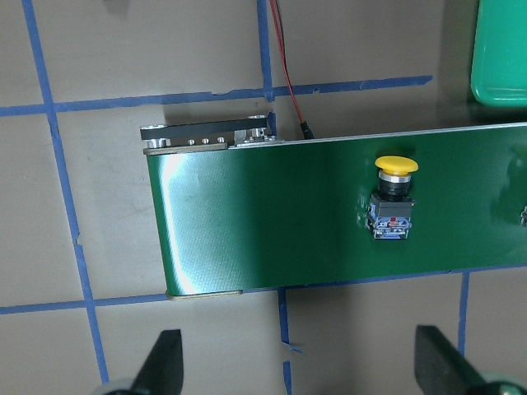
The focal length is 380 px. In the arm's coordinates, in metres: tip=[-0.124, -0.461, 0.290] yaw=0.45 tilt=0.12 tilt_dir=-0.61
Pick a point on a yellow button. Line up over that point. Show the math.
Yellow button: at (392, 164)
Spot straight below the gripper: (266, 207)
Gap right in the picture ≈ 0.119 m
Gap up in the picture ≈ 0.042 m
Picture right, in the arm's axes = (cos(yaw), sin(yaw)) = (cos(0.45), sin(0.45)) = (0.900, 0.435)
Picture up, in the arm's axes = (-sin(yaw), cos(yaw)) = (-0.435, 0.900)
Move = gap right · picture right + gap up · picture up = 0.119 · (0.900, 0.435) + 0.042 · (-0.435, 0.900) = (0.089, 0.090) m
Target = tip + move = (-0.124, -0.461) + (0.089, 0.090) = (-0.035, -0.371) m
Distance to move = √(0.089² + 0.090²) = 0.127 m
Lined up to begin with (within 0.02 m)? 0.127 ≥ 0.02, so no
